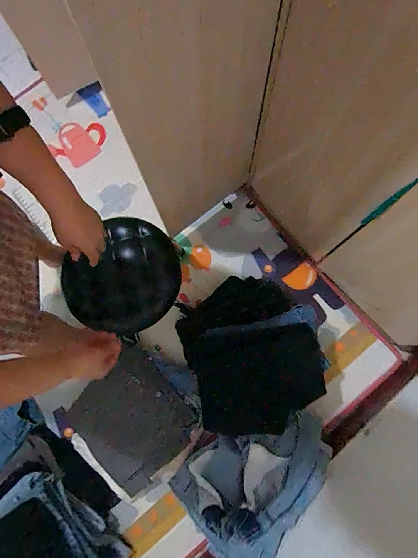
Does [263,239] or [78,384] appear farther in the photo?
[263,239]

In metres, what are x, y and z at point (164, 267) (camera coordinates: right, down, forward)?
(-0.123, -0.032, 0.837)

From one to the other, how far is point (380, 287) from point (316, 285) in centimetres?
26.1

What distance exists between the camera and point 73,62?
3.628ft

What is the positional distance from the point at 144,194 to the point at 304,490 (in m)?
1.24

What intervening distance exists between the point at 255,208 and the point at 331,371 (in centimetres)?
63.4

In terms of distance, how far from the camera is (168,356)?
3.441 ft

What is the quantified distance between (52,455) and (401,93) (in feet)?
4.08

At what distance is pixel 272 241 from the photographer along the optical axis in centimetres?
115.0

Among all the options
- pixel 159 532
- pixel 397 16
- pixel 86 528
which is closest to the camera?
pixel 397 16

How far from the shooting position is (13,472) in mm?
940

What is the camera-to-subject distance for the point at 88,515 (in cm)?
88.5

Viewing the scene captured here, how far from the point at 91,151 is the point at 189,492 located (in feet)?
4.23

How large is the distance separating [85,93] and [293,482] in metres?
1.55

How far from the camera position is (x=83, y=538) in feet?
2.71

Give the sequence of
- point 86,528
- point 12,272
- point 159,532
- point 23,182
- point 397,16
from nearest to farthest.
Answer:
point 397,16 → point 23,182 → point 12,272 → point 86,528 → point 159,532

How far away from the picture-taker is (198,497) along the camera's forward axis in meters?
0.86

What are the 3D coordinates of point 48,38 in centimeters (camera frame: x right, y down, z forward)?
(-55.8, -83.4, 106.3)

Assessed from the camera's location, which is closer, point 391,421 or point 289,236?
point 391,421

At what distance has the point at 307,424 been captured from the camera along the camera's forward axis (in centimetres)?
93.6

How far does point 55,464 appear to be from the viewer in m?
0.95

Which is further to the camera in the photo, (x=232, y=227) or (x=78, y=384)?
(x=232, y=227)

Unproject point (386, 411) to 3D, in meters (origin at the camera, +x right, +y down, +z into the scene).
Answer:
(0.519, 0.389, 0.897)
